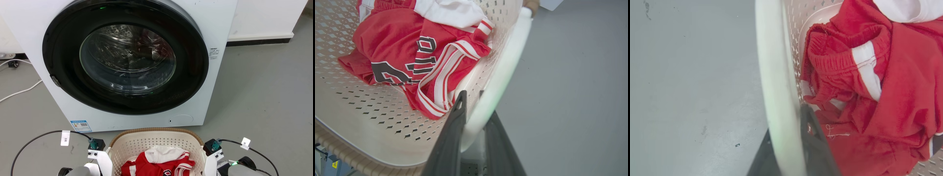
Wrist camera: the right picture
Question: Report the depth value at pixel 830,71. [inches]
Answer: Approx. 6.9 in.

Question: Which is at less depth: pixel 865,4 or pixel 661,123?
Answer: Pixel 865,4.

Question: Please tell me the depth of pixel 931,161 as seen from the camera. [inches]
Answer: Approx. 7.8 in.

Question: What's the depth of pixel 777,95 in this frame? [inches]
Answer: Approx. 2.9 in.

